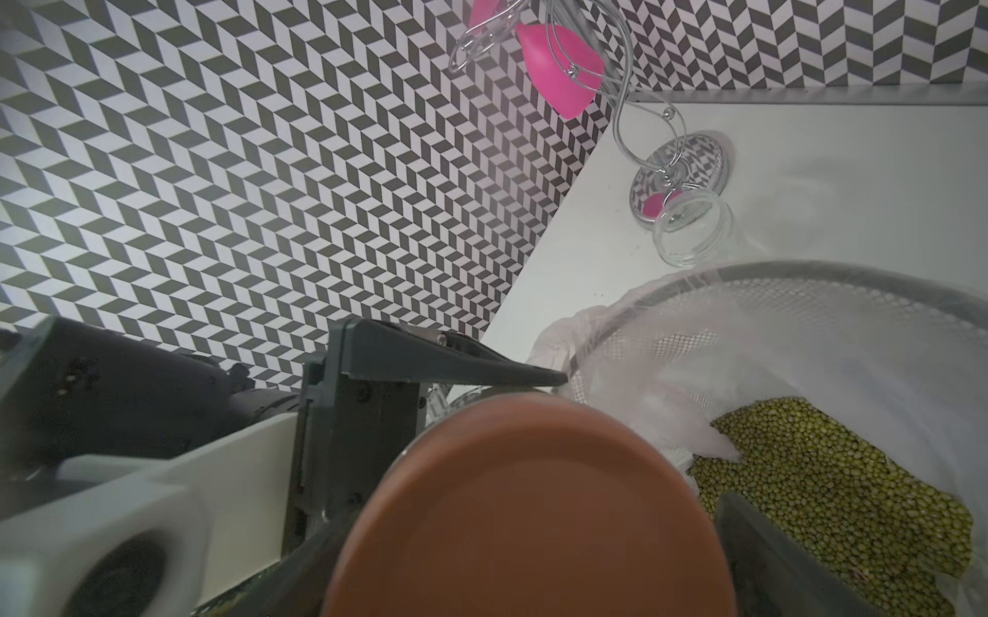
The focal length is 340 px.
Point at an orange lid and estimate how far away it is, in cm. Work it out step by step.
Position in the image: (451, 543)
Edge pixels: (366, 505), (699, 505)
Apparent size = 699 − 366 = 333 px
Physical size ≈ 6.3 cm
Distance = focal length × physical size ÷ apparent size = 340 × 6.3 ÷ 333 = 6.4 cm
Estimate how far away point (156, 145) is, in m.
0.446
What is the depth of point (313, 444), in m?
0.129
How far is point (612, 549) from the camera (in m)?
0.065
